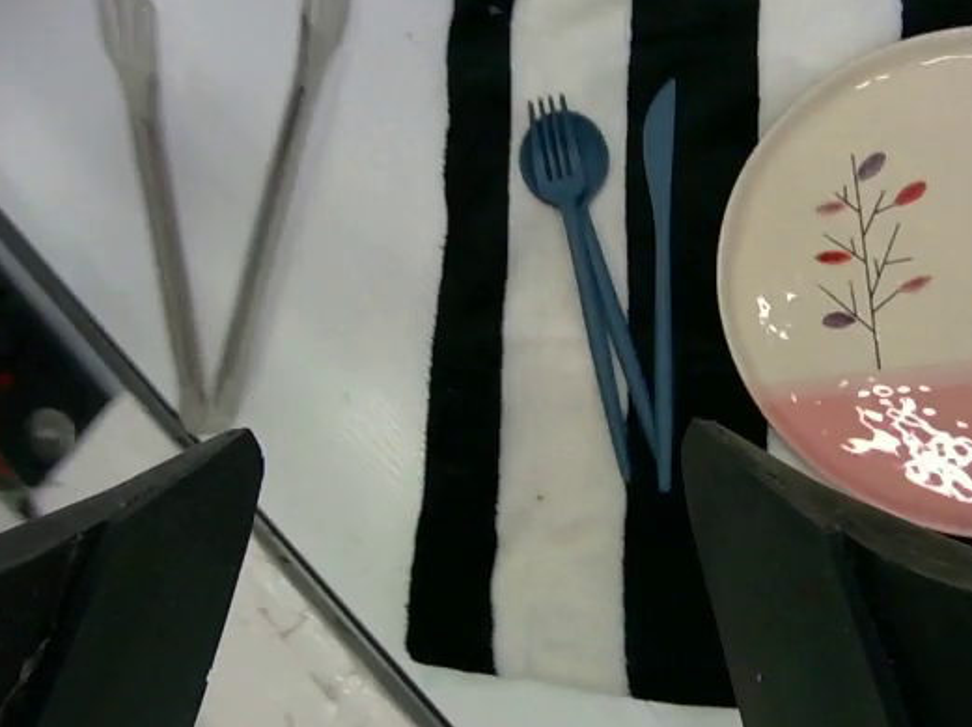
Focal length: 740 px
**Question:** In the image, should the striped cloth at (x=556, y=573) move up or down to reach the plate at (x=905, y=273)? Answer in JSON.
**Answer:** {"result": "up"}

**Question:** is the striped cloth at (x=556, y=573) on the left or right of the robot's hand in this shot? Answer in JSON.
**Answer:** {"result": "right"}

**Question:** Keeping the striped cloth at (x=556, y=573) where it is, which way must the plate at (x=905, y=273) be moved to reach it, right or left? Answer in JSON.
**Answer:** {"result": "left"}

